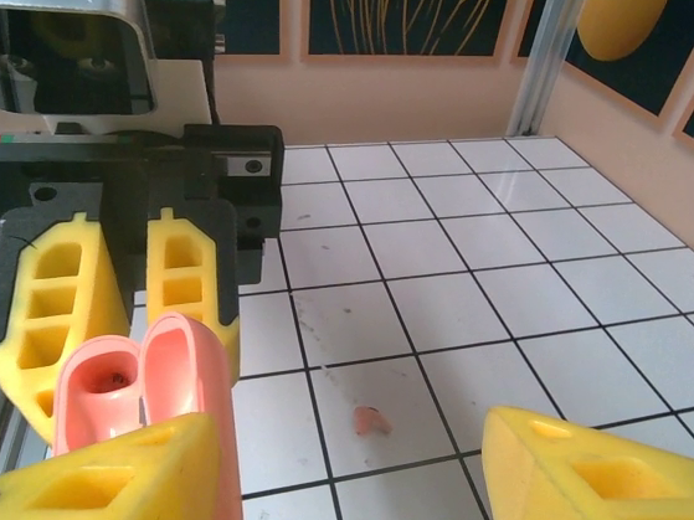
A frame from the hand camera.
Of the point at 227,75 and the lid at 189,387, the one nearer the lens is the lid at 189,387.
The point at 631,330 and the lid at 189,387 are 504 mm apart.
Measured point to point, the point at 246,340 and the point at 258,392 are 57 mm apart.
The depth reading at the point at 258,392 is 403 mm.
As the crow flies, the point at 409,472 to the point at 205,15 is 336 mm.
